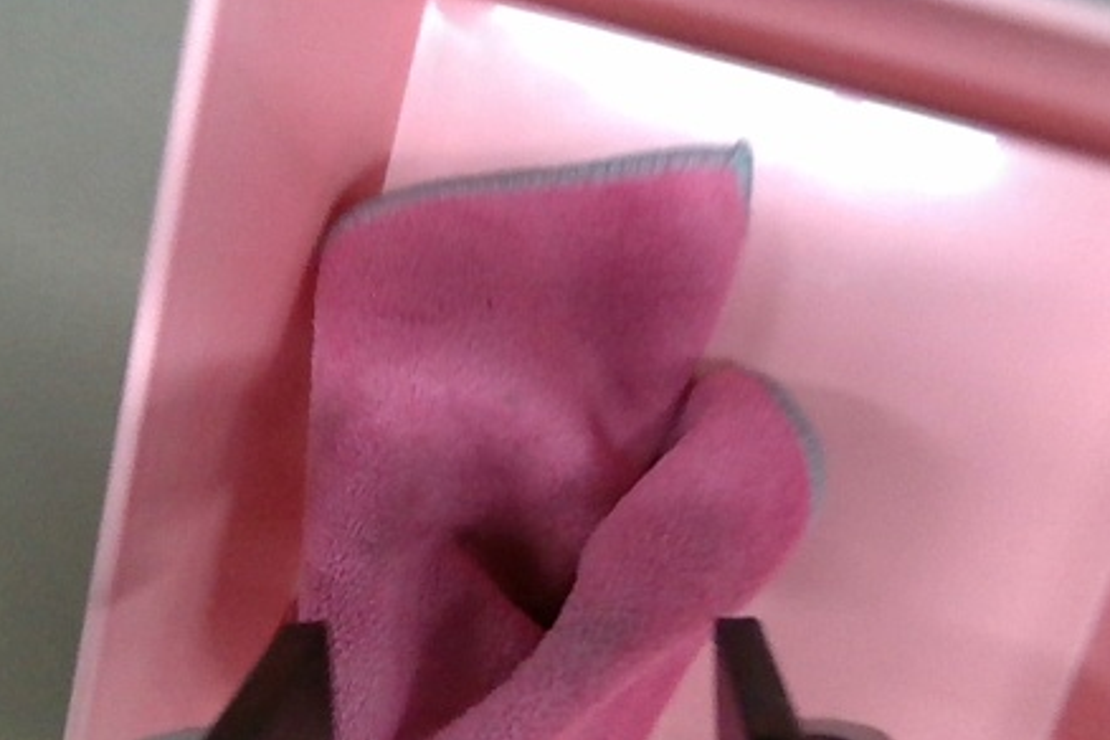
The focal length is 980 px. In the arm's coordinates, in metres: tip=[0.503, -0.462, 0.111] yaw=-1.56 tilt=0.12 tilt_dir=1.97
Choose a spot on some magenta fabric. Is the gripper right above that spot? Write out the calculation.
Magenta fabric: pixel (551, 492)
Going straight down, the gripper lands at: (577, 487)
Gap right in the image ~ -0.007 m
Gap up in the image ~ -0.001 m
Image right, in the arm's axes = (cos(yaw), sin(yaw)) = (cos(-1.56), sin(-1.56)) = (0.011, -1.000)
Image up, in the arm's axes = (-sin(yaw), cos(yaw)) = (1.000, 0.011)
Move = gap right * image right + gap up * image up = -0.007 * (0.011, -1.000) + (-0.001) * (1.000, 0.011) = (-0.001, 0.007) m
Target = tip + move = (0.503, -0.462) + (-0.001, 0.007) = (0.502, -0.455) m
Length of the move = sqrt((-0.001)**2 + 0.007**2) = 0.007 m
Lined up (within 0.02 m)? 0.007 < 0.02, so yes
